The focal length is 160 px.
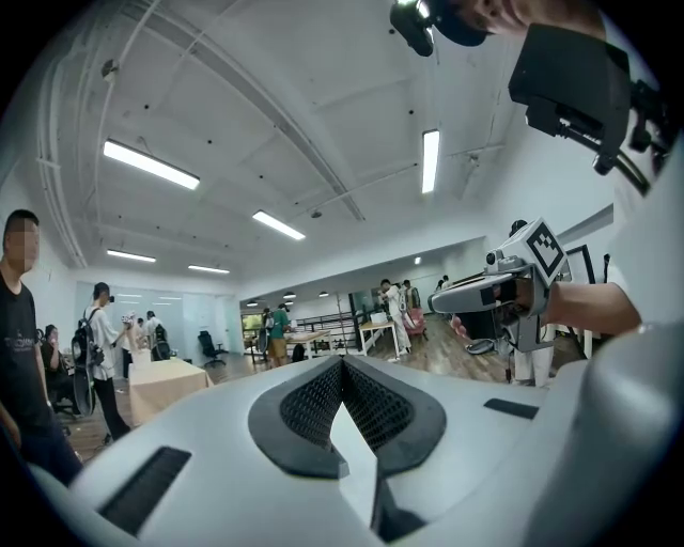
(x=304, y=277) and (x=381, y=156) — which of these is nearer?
(x=381, y=156)

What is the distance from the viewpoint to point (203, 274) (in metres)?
4.643

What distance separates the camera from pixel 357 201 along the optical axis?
3.504m

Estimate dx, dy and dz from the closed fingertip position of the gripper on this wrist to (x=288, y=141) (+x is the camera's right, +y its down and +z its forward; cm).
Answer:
(-73.5, -184.2, 162.9)

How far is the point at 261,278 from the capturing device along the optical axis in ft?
17.320

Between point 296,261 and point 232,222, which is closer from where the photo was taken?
point 232,222

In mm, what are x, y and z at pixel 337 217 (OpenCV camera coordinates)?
(-138, -1505, 4070)

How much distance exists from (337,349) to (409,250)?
3.425 meters

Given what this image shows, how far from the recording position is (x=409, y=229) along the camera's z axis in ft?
12.089

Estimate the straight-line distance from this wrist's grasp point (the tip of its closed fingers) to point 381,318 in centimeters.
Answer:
390.0

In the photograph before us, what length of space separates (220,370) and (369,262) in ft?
16.301

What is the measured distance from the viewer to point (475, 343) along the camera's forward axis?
8.174 feet

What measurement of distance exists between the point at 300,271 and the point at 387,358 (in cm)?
326.1

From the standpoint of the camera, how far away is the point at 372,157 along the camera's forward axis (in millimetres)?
2350

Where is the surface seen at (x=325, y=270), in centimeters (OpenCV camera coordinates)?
(-46.6, -11.4, 439.0)

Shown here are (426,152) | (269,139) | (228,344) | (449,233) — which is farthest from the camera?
(228,344)

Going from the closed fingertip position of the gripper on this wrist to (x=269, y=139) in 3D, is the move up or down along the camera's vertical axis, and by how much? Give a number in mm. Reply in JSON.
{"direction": "up", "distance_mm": 2021}

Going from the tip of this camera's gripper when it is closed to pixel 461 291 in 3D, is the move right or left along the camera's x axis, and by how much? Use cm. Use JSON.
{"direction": "right", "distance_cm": 13.0}

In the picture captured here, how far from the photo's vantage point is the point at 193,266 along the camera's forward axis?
339.9cm

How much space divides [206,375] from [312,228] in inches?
156.46

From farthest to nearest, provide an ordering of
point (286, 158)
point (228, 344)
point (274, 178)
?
point (228, 344)
point (274, 178)
point (286, 158)

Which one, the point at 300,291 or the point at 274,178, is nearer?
the point at 274,178

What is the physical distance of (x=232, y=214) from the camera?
10.597 feet

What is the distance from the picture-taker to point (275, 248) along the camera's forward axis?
202.06 inches

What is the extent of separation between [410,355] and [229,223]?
5258 mm

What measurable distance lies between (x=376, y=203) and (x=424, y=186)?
1.489 meters

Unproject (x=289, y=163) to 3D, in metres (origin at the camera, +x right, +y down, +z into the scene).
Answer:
(-0.894, -1.867, 2.328)
